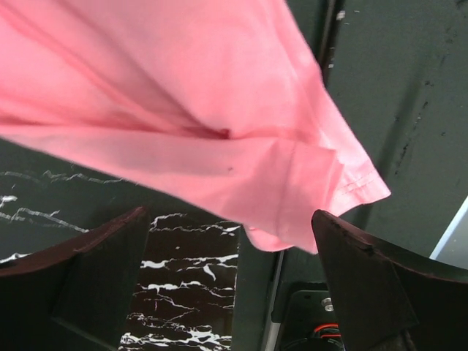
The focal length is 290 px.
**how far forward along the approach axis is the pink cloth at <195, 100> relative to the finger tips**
Approximately 5.7 cm.

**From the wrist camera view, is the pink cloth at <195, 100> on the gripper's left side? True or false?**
true

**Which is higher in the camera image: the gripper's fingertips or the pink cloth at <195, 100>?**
The pink cloth at <195, 100>.

